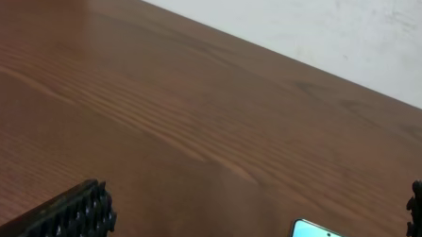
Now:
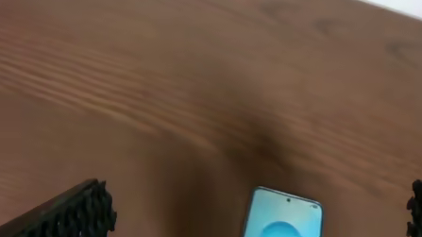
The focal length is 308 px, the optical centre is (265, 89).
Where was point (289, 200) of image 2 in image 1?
[329, 235]
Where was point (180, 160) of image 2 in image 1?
[223, 184]
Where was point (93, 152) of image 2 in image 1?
[146, 165]
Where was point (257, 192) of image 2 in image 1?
[298, 223]
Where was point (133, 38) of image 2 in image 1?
[187, 87]
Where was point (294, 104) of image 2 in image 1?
[325, 158]
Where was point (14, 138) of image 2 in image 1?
[79, 141]
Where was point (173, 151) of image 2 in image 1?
[217, 176]
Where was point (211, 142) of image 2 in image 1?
[251, 175]
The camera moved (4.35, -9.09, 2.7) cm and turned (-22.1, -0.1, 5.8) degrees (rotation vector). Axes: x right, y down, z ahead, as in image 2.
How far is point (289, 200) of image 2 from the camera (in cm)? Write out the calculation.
Same point in image 1: (329, 235)
Lens distortion: small
Without the rotation = (329, 235) rotated by (22.1, 0.1, -5.8) degrees = (331, 100)
Shift in y = 100 - 200 = -100 px
Pixels from centre = 100 - 89 = 11 px
Depth = (focal length * move down - pixels from centre * move ahead) / shift = (308 * (-9.09) - 11 * 2.7) / (-100) = (-2799.72 - 29.7) / (-100) = -2829.42 / (-100) = 28.3 cm
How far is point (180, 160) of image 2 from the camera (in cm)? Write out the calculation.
Same point in image 1: (223, 184)
Lens distortion: small
Without the rotation = (223, 184) rotated by (22.1, 0.1, -5.8) degrees = (229, 66)
Shift in y = 66 - 160 = -94 px
Pixels from centre = 66 - 89 = -23 px
Depth = (focal length * move down - pixels from centre * move ahead) / shift = (308 * (-9.09) - (-23) * 2.7) / (-94) = (-2799.72 - (-62.1)) / (-94) = -2737.62 / (-94) = 29.1 cm
